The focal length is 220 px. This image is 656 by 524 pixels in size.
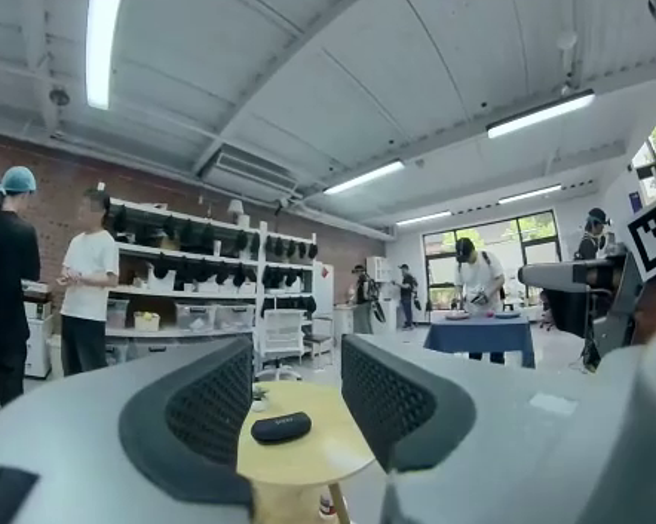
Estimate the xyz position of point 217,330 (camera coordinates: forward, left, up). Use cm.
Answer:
(240.0, 125.3, -82.5)

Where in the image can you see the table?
(325, 466)

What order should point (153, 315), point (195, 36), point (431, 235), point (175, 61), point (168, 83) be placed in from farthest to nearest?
point (431, 235) → point (153, 315) → point (168, 83) → point (175, 61) → point (195, 36)

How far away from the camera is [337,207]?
16.723ft

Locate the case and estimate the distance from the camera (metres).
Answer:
[281,428], 0.555 metres

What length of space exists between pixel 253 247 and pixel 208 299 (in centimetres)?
88.9

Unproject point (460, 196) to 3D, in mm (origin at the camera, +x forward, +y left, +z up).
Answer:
(4182, -2753, 1253)

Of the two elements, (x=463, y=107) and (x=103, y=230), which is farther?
(x=463, y=107)

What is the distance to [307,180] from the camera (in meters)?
3.668

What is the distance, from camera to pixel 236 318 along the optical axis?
2.558m

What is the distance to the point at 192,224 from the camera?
225.1cm

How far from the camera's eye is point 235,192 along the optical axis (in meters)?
3.335

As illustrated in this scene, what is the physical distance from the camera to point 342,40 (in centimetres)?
125.2

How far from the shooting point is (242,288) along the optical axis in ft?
9.023

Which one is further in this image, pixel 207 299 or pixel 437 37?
pixel 207 299

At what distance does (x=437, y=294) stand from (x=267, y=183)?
554.4 cm

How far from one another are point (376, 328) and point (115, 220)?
506.3 cm

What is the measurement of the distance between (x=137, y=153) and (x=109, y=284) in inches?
98.71

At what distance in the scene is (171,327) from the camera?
2180 millimetres
